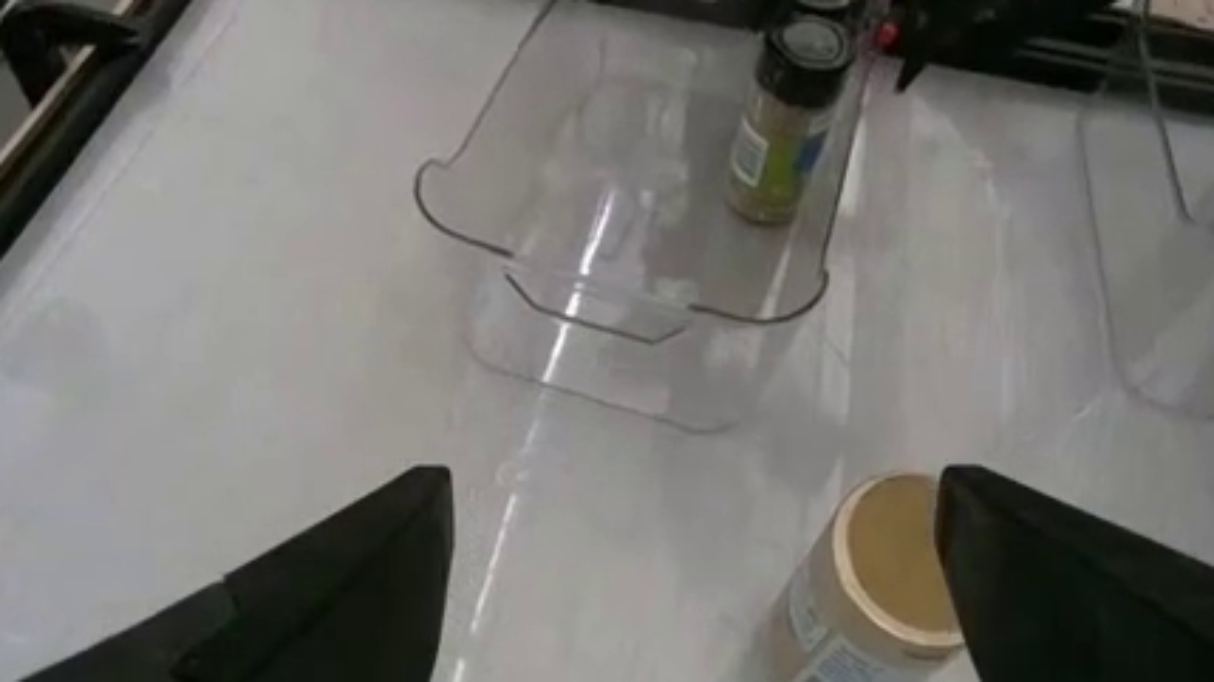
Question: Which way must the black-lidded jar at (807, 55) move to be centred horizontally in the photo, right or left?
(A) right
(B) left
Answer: (B)

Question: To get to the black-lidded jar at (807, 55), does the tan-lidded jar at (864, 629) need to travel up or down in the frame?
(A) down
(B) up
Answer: (B)

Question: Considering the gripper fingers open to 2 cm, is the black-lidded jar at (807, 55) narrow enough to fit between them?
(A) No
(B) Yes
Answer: (A)

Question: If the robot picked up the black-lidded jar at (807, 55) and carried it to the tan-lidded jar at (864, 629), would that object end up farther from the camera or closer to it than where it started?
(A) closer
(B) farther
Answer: (A)

